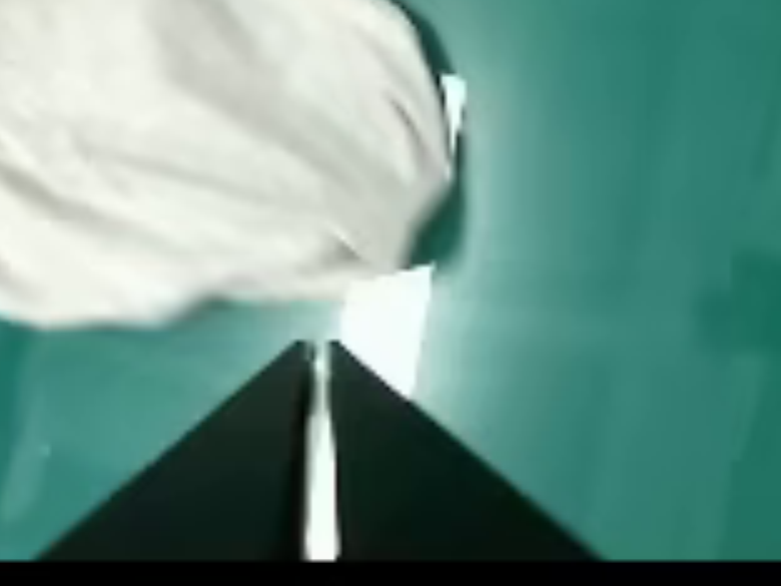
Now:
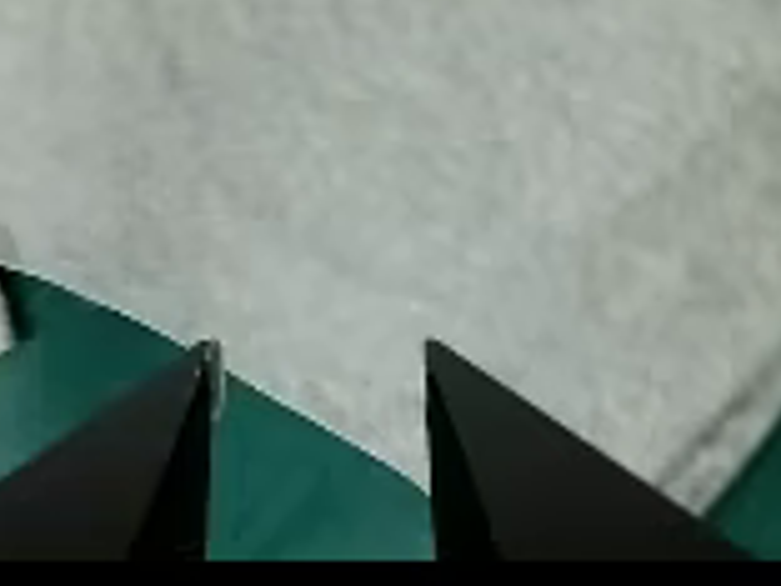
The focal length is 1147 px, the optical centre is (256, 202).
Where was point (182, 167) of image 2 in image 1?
hidden
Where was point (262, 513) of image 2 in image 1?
out of view
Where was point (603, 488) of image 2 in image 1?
on the gripper
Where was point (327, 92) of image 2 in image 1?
hidden
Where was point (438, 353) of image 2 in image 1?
on the gripper
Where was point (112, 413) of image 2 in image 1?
on the gripper
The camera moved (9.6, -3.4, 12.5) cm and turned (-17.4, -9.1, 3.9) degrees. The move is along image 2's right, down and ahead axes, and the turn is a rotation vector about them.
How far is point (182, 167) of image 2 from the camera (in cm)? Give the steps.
Match in image 1: hidden, so can't triangulate
Depth ≈ 37.5 cm
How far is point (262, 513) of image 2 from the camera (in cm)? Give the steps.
Match in image 1: out of view, so can't triangulate
Depth ≈ 40.6 cm
